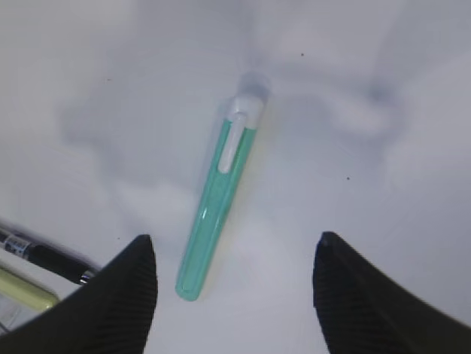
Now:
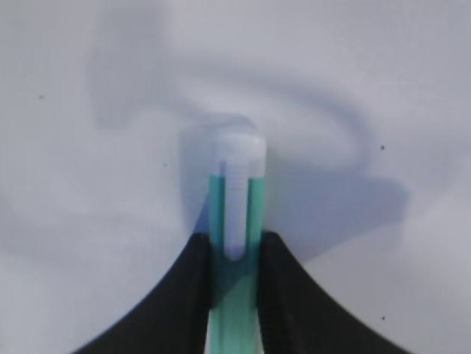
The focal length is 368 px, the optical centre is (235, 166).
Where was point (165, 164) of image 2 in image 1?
[176, 99]
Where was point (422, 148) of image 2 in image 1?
[327, 42]
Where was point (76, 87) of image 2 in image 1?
[120, 66]
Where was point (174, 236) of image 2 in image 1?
[195, 145]
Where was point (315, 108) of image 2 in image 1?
[248, 36]
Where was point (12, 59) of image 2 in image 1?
[87, 60]
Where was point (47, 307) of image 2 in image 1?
[140, 208]
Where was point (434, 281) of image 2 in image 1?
[377, 140]
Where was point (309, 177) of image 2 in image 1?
[261, 84]
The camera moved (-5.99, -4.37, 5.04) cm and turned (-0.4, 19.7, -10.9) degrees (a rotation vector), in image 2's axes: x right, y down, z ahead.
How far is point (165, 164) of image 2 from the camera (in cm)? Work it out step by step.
Match in image 1: (176, 99)
Lens distortion: small
With the camera's turn undone = (176, 99) rotated by (0.4, -19.7, 10.9) degrees = (50, 64)
Shift in x = 50 - 165 = -115 px
Pixels from centre = 50 - 235 = -185 px
Depth = (focal length · move right - pixels from centre · move ahead) / shift = (368 · (-5.99) - (-185) · 5.04) / (-115) = (-2204.32 - (-932.4)) / (-115) = -1271.92 / (-115) = 11.1 cm
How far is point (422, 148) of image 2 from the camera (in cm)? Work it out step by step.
Match in image 1: (327, 42)
Lens distortion: small
With the camera's turn undone = (327, 42) rotated by (0.4, -19.7, 10.9) degrees = (221, 51)
Shift in x = 221 - 422 = -201 px
Pixels from centre = 221 - 235 = -14 px
Depth = (focal length · move right - pixels from centre · move ahead) / shift = (368 · (-5.99) - (-14) · 5.04) / (-201) = (-2204.32 - (-70.56)) / (-201) = -2133.76 / (-201) = 10.6 cm
